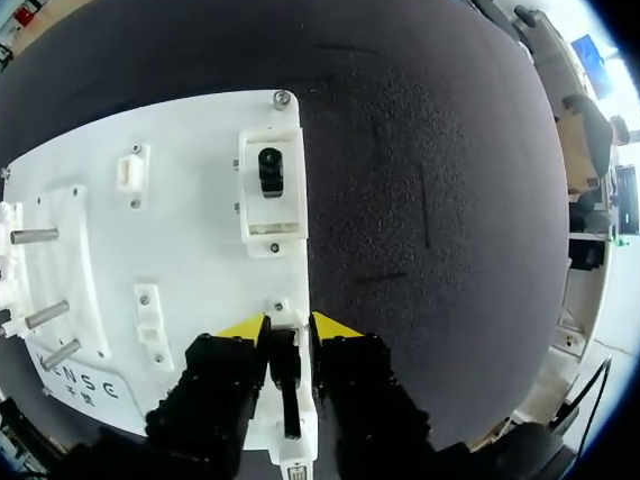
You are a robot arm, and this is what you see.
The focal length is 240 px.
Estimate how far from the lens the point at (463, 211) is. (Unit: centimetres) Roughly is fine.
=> roughly 16 centimetres
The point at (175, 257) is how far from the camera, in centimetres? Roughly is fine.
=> roughly 11 centimetres
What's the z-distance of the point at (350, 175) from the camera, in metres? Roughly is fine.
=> roughly 0.14 metres
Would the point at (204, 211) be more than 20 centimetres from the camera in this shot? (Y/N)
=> N
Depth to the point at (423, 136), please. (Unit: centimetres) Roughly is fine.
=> roughly 15 centimetres
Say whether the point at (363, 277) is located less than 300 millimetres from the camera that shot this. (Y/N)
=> Y
